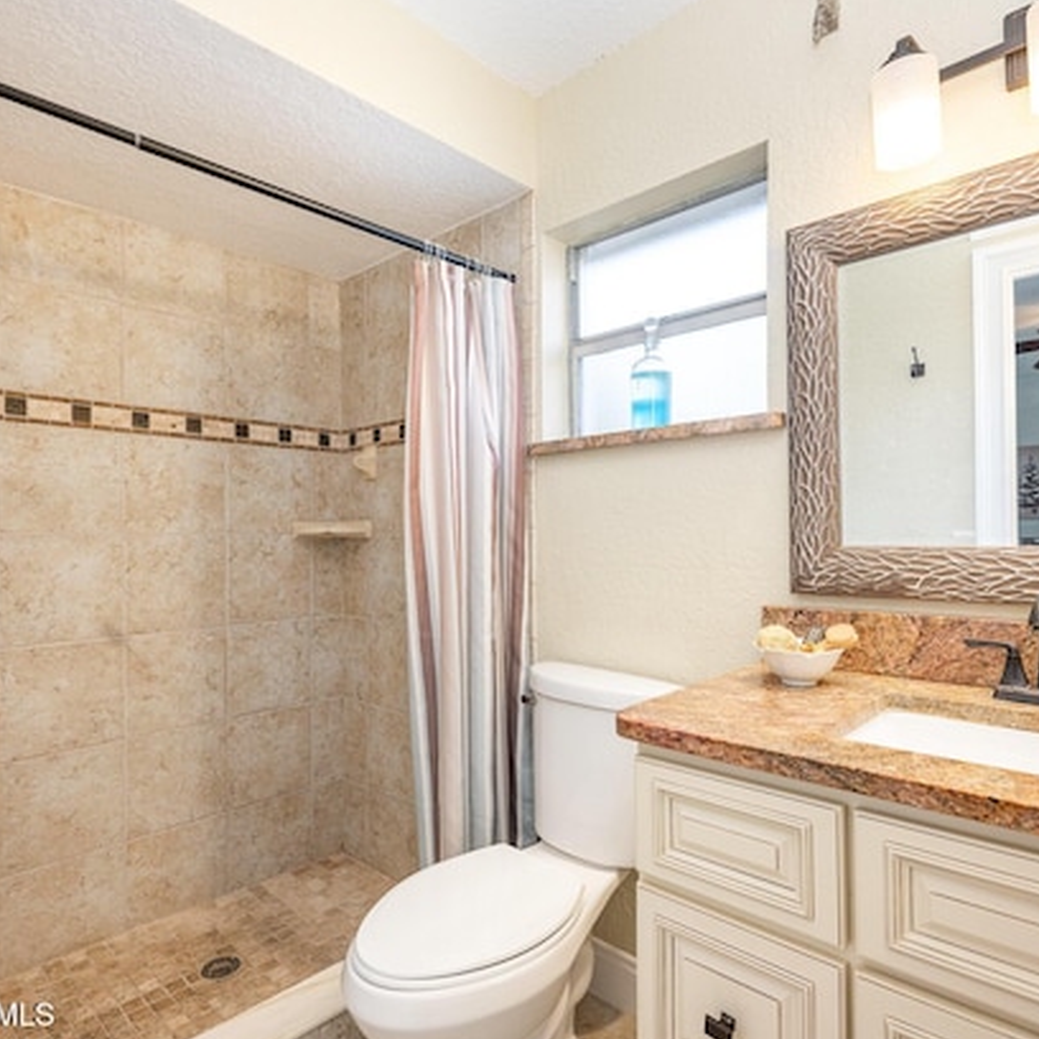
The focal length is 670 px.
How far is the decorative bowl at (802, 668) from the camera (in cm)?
119.1
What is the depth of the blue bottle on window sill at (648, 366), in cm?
178.4
